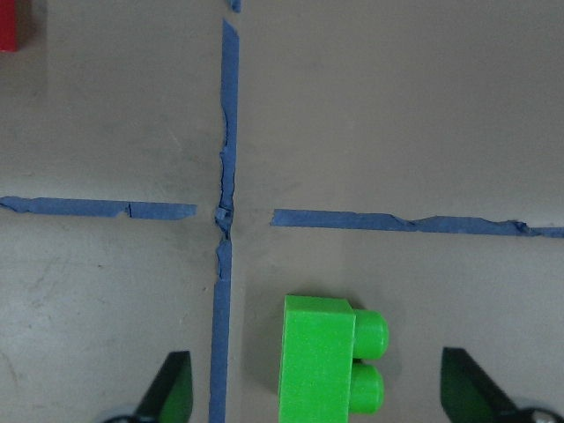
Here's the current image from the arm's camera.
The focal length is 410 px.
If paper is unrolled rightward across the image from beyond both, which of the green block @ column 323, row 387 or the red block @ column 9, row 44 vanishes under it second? the green block
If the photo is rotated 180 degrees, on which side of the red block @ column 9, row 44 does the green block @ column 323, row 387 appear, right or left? left
